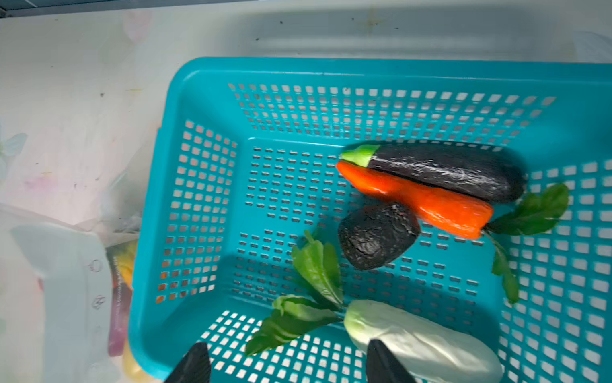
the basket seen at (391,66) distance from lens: 21 centimeters
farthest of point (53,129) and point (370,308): point (53,129)
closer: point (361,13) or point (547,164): point (547,164)
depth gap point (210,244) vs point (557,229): 7 centimeters
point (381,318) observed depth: 25 centimeters
